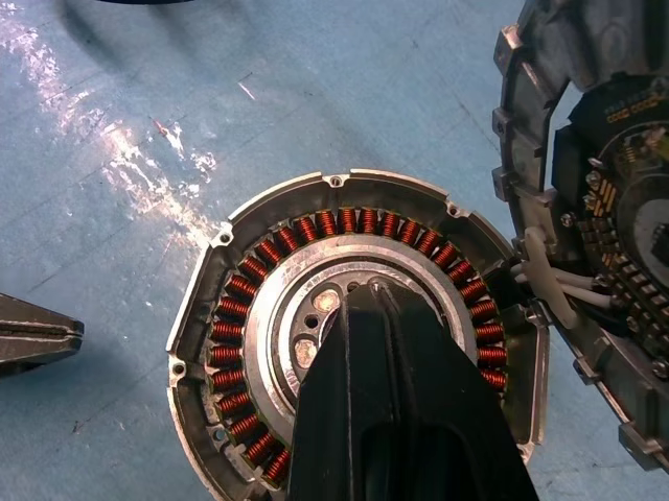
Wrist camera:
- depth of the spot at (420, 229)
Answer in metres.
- about 0.125 metres
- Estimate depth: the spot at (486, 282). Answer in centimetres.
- about 11.9 centimetres
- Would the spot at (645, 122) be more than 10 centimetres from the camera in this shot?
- nope
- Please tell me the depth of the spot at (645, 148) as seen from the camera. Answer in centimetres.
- about 6.5 centimetres
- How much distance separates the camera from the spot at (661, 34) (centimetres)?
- about 5.3 centimetres
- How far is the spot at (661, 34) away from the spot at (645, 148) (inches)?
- about 0.7 inches
